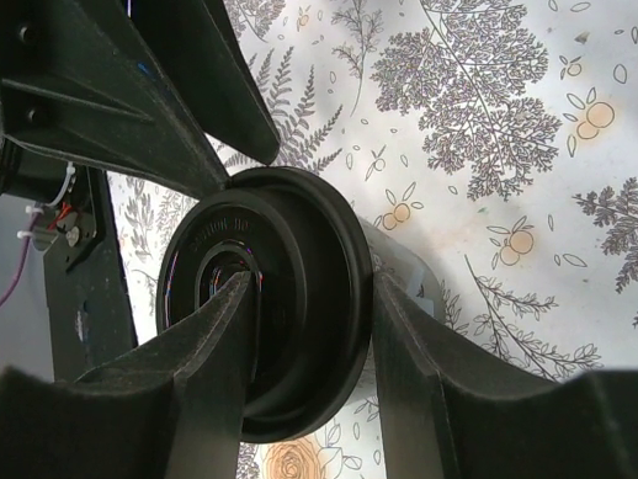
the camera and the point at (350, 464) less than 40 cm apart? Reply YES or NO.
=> YES.
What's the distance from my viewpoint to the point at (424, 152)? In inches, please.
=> Maybe 9.6 in.
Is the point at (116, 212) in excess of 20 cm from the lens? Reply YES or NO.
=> YES.
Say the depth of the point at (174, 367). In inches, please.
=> I'd say 3.1 in.
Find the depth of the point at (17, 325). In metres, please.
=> That's 0.524 m.
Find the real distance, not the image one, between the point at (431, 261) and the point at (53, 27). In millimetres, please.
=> That's roughly 177 mm.
